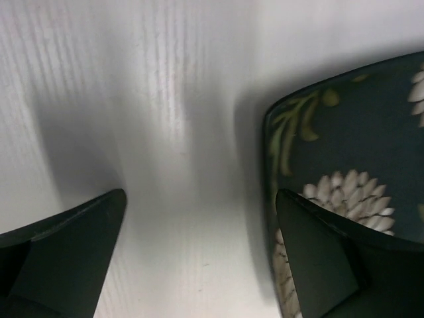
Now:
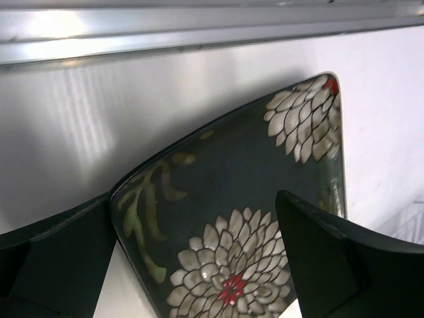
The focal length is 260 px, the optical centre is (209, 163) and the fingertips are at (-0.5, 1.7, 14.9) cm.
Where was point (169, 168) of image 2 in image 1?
[316, 104]
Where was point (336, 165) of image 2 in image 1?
out of view
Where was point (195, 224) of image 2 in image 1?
[314, 172]
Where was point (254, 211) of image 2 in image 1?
[370, 178]
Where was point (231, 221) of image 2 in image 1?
[347, 180]
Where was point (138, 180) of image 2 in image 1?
[293, 104]
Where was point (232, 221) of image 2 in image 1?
[347, 181]
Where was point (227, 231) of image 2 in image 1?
[341, 189]
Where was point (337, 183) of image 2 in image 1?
out of view
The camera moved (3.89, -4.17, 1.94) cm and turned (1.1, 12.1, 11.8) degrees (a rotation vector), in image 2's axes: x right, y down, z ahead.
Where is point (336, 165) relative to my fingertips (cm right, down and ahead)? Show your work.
Same point in image 1: out of view, so can't triangulate
Estimated depth ~ 23.1 cm
Right of the camera ~ 11.4 cm
Down from the camera ~ 0.3 cm
From the fingertips = (right, down, depth) - fingertips = (11.4, 0.3, 23.1) - (-0.5, 1.7, 14.9) = (11.9, -1.4, 8.2) cm
Between the fingers? no
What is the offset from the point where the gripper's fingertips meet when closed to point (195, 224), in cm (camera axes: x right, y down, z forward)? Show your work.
Same point in image 1: (314, 172)
Lens distortion: small
With the camera's turn undone = (314, 172) rotated by (-1.1, -12.1, -11.8) degrees = (255, 161)
Shift in y = 161 - 224 = -63 px
Pixels from centre = 161 - 163 = -2 px
Depth = (focal length * move down - pixels from centre * move ahead) / shift = (260 * (-4.17) - (-2) * 1.94) / (-63) = (-1084.2 - (-3.88)) / (-63) = -1080.32 / (-63) = 17.1 cm
Right of the camera = (x - centre x) * depth / focal length = (195 - 209) * 17.1 / 260 = -0.9 cm
Down from the camera = (y - centre y) * depth / focal length = (224 - 163) * 17.1 / 260 = 4.0 cm
From the fingertips = (right, down, depth) - fingertips = (-0.9, 4.0, 17.1) - (-0.5, 1.7, 14.9) = (-0.4, 2.3, 2.2) cm
Between the fingers? no
